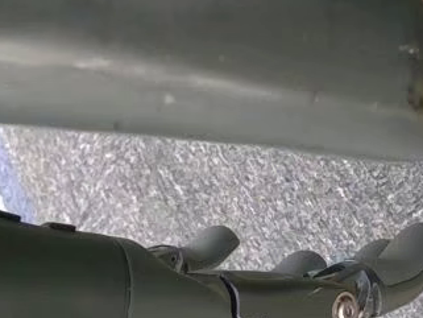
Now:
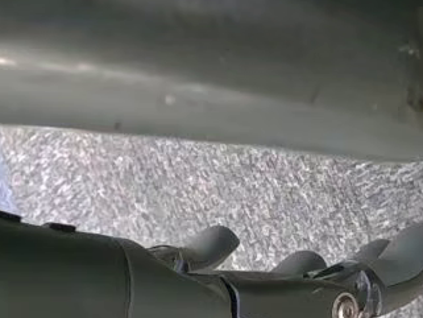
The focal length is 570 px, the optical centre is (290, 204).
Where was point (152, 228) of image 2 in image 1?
hidden
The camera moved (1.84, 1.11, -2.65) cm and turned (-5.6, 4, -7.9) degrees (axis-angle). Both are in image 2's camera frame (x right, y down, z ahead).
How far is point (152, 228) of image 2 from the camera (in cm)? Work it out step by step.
In image 1: hidden, so can't triangulate
Estimated depth ≈ 102.9 cm
